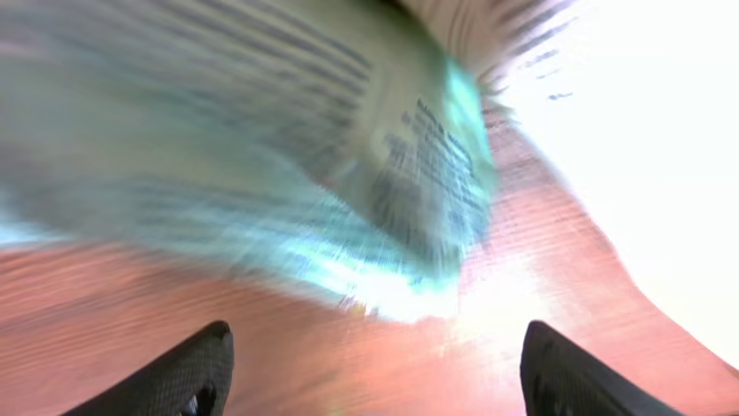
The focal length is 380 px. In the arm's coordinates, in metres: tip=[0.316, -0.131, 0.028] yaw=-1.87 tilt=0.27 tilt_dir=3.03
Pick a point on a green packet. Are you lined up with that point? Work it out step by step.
Green packet: pixel (247, 133)
Where the gripper would land: (363, 241)
Gap right in the image ≈ -0.028 m
Gap up in the image ≈ 0.040 m
Image right, in the arm's axes = (cos(yaw), sin(yaw)) = (cos(-1.87), sin(-1.87)) = (-0.295, -0.956)
Image up, in the arm's axes = (-sin(yaw), cos(yaw)) = (0.956, -0.295)
Move = gap right * image right + gap up * image up = -0.028 * (-0.295, -0.956) + 0.040 * (0.956, -0.295) = (0.046, 0.015) m
Target = tip + move = (0.316, -0.131) + (0.046, 0.015) = (0.362, -0.116) m
Distance to move = sqrt(0.046^2 + 0.015^2) = 0.048 m
Lined up (within 0.02 m)? 0.048 >= 0.02, so no
